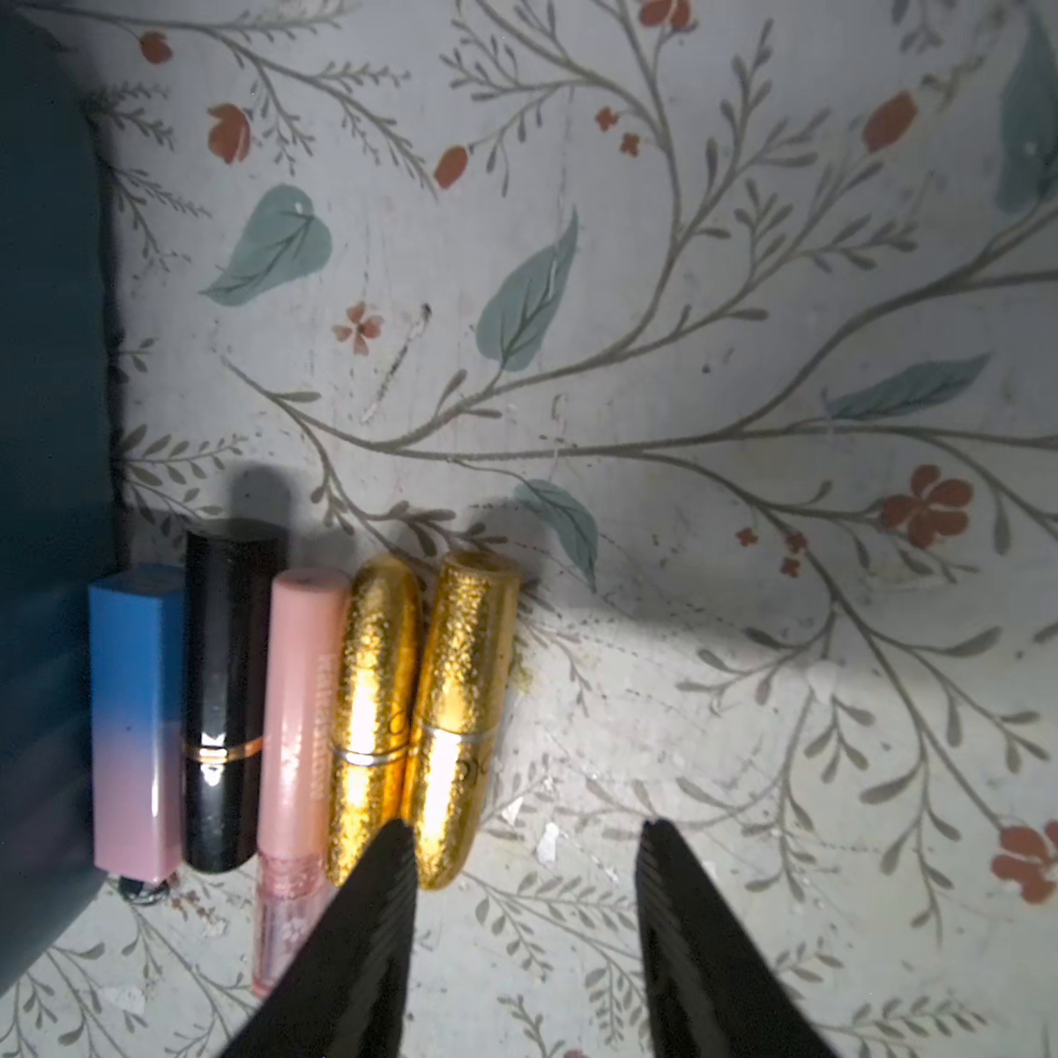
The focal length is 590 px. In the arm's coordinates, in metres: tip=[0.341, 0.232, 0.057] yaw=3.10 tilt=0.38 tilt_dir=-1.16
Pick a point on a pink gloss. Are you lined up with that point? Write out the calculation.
Pink gloss: at (309, 592)
Where the gripper would land: (571, 722)
Gap right in the image ~ -0.057 m
Gap up in the image ~ 0.030 m
Image right, in the arm's axes = (cos(yaw), sin(yaw)) = (cos(3.10), sin(3.10)) = (-0.999, 0.042)
Image up, in the arm's axes = (-sin(yaw), cos(yaw)) = (-0.042, -0.999)
Move = gap right * image right + gap up * image up = -0.057 * (-0.999, 0.042) + 0.030 * (-0.042, -0.999) = (0.056, -0.032) m
New position = tip + move = (0.341, 0.232) + (0.056, -0.032) = (0.397, 0.200) m
Length of the move = sqrt(0.056**2 + (-0.032)**2) = 0.064 m
Lined up (within 0.02 m)? 0.064 >= 0.02, so no
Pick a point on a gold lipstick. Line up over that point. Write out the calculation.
Gold lipstick: at (468, 648)
Where the gripper would land: (571, 722)
Gap right in the image ~ -0.021 m
Gap up in the image ~ 0.020 m
Image right, in the arm's axes = (cos(yaw), sin(yaw)) = (cos(3.10), sin(3.10)) = (-0.999, 0.042)
Image up, in the arm's axes = (-sin(yaw), cos(yaw)) = (-0.042, -0.999)
Move = gap right * image right + gap up * image up = -0.021 * (-0.999, 0.042) + 0.020 * (-0.042, -0.999) = (0.020, -0.021) m
New position = tip + move = (0.341, 0.232) + (0.020, -0.021) = (0.361, 0.211) m
Length of the move = sqrt(0.020**2 + (-0.021)**2) = 0.029 m
Lined up already (within 0.02 m)? 0.029 >= 0.02, so no
